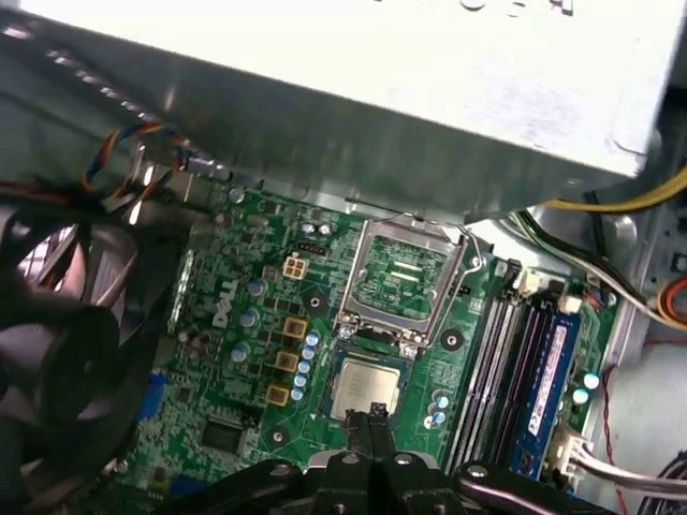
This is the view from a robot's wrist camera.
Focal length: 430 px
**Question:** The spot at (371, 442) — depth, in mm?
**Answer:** 132 millimetres

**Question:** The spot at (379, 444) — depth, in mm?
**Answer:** 129 millimetres

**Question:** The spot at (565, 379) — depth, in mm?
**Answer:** 191 millimetres

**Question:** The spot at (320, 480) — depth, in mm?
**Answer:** 99 millimetres

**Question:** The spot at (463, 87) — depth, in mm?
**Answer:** 83 millimetres

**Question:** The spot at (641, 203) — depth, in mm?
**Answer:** 174 millimetres

